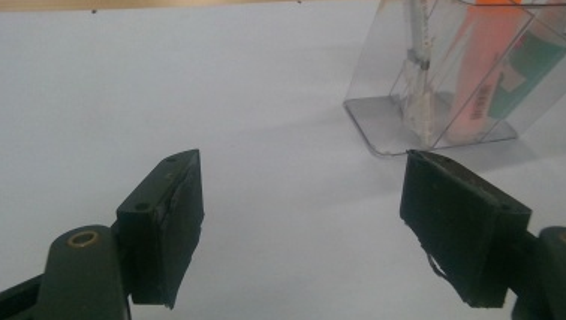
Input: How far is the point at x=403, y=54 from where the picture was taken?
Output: I'd say 7.0 in.
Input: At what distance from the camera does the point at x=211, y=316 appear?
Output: That's 5.5 in.
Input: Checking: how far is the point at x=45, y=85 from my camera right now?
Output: Close to 8.5 in.
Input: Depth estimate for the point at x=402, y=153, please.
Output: About 8.7 in.
